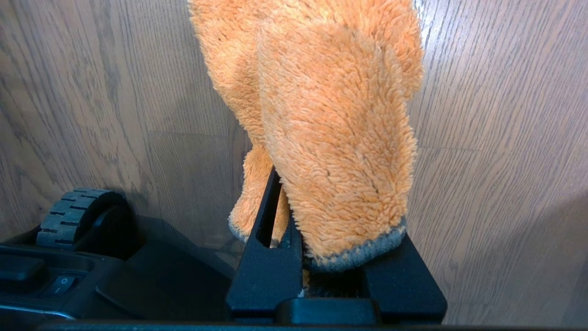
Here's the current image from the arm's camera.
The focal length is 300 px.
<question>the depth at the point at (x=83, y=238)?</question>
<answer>38.1 cm</answer>
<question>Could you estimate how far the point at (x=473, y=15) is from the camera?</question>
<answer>34.4 cm</answer>
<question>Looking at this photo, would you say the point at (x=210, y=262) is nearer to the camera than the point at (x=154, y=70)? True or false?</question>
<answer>false</answer>
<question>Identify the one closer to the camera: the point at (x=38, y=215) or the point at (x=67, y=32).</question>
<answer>the point at (x=67, y=32)</answer>
